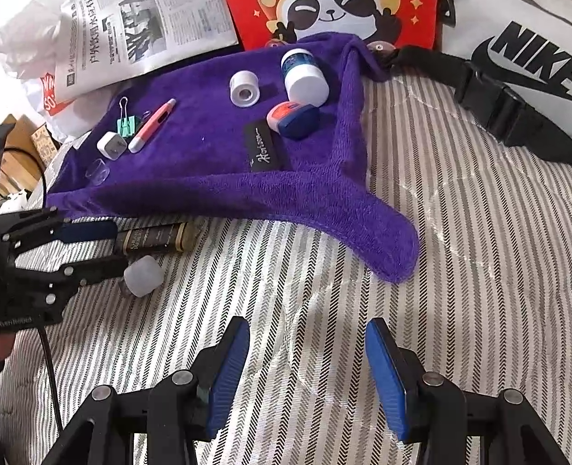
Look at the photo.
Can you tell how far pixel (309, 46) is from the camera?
25.4 centimetres
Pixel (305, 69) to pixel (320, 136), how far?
6.7 centimetres
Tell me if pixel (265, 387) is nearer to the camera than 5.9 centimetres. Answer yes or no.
no
